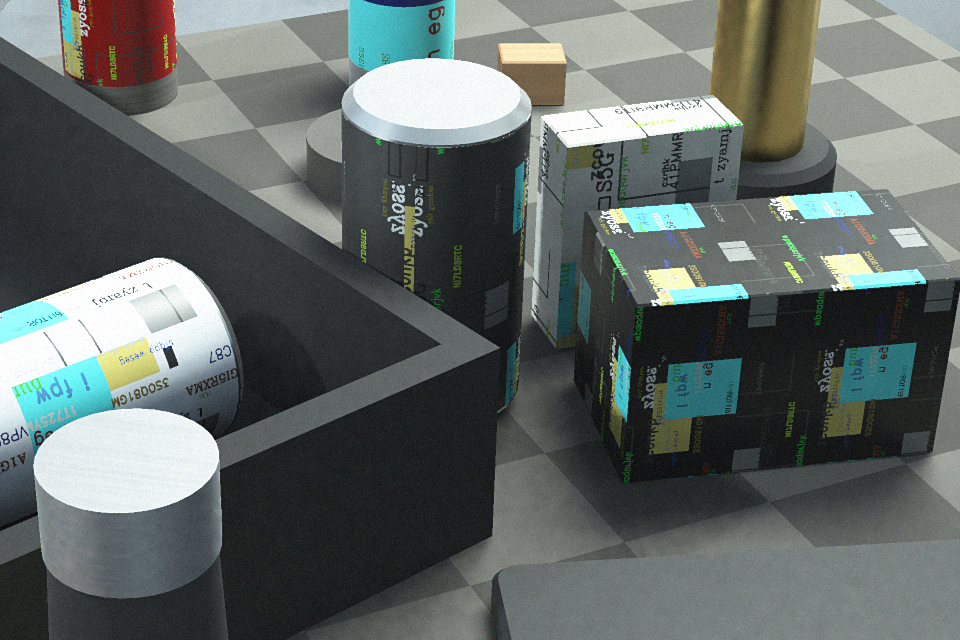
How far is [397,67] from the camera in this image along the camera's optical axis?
74.7 centimetres

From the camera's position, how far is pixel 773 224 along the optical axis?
29.80 inches

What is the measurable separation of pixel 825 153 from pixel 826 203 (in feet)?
0.420

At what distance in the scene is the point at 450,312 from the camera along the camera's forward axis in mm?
737

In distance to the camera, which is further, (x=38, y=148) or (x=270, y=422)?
(x=38, y=148)

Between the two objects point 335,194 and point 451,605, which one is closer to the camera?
point 451,605

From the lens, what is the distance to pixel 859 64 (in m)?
1.064

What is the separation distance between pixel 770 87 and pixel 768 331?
7.06 inches

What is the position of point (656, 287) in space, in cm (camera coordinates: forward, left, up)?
(71.5, -6.0, 1.1)

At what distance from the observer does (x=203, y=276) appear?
78.2 centimetres

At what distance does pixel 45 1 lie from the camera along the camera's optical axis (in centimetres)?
208.4

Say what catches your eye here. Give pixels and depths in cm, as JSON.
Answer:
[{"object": "can", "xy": [443, 192], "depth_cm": 71.2}, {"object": "block", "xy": [535, 70], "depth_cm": 99.9}]

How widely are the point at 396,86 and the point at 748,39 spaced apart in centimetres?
19.1

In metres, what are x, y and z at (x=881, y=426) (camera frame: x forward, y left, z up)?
(0.753, -0.144, -0.038)

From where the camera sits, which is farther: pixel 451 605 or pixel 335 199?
pixel 335 199

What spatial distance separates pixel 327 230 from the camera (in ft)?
2.941

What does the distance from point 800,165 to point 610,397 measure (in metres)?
0.188

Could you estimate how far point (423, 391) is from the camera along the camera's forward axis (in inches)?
25.96
